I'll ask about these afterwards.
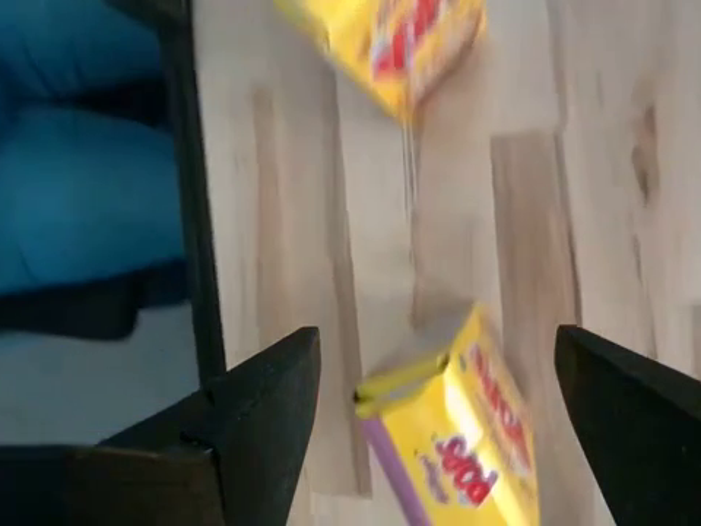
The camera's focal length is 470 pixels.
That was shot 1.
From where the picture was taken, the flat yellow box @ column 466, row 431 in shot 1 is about 157 mm away.
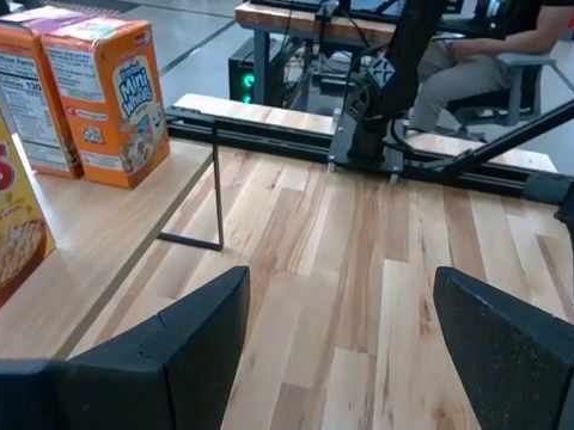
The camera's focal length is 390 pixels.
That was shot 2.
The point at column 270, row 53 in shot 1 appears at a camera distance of 306 mm.
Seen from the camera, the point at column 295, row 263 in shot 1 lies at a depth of 309 mm.
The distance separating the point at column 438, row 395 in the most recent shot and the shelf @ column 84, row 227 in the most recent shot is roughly 347 mm.
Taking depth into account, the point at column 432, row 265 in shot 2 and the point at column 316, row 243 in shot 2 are 155 mm apart.
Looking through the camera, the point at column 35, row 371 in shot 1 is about 1334 mm away.
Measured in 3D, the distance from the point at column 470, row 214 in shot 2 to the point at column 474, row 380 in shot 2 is 560 mm.
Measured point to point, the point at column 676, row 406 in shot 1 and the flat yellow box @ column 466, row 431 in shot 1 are 102 mm apart.
